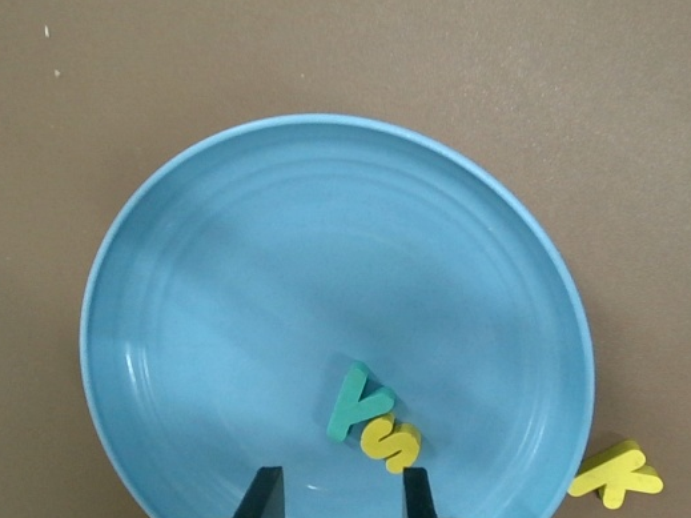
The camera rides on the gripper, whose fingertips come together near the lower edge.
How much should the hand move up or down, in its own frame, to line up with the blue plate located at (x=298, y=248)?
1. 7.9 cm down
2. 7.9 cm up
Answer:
2. 7.9 cm up
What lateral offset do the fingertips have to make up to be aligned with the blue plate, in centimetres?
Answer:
1.9 cm to the left
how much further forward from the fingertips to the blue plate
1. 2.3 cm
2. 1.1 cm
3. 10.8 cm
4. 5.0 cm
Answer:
4. 5.0 cm
